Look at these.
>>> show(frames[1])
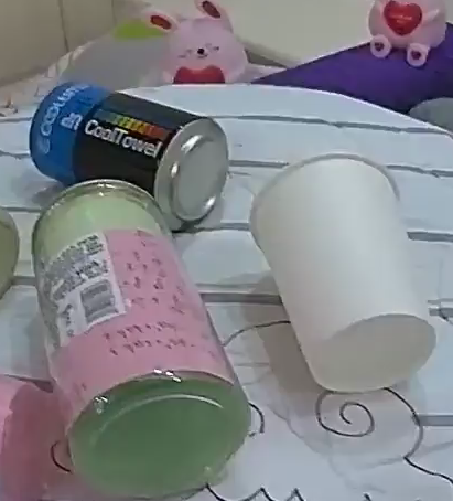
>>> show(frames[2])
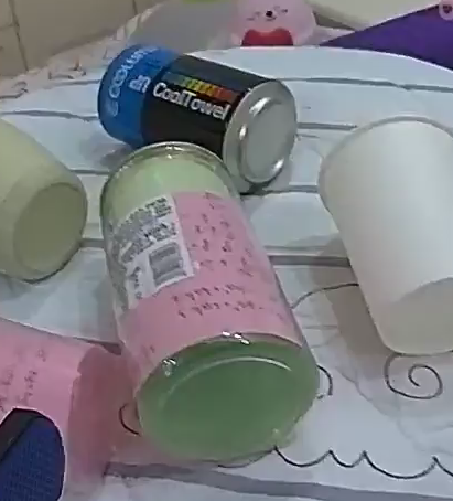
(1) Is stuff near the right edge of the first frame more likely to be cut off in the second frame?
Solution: Yes
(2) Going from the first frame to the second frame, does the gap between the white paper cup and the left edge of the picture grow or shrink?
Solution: Grow
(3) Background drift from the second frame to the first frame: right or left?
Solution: Left
